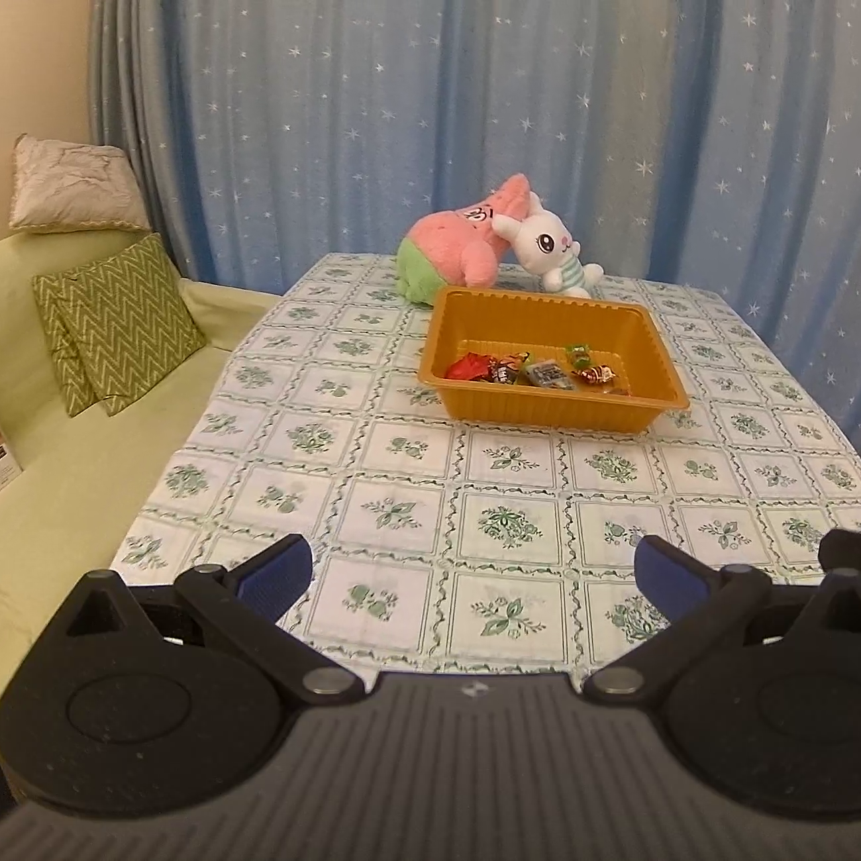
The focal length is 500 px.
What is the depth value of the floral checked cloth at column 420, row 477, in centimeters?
45.2 cm
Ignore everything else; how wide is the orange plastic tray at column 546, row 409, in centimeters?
27.5 cm
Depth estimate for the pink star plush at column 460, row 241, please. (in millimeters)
667 mm
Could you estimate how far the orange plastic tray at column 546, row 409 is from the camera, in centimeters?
49.6 cm
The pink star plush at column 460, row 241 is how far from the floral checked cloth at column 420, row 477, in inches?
14.7 in
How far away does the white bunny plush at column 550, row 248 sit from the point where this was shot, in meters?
0.694 m
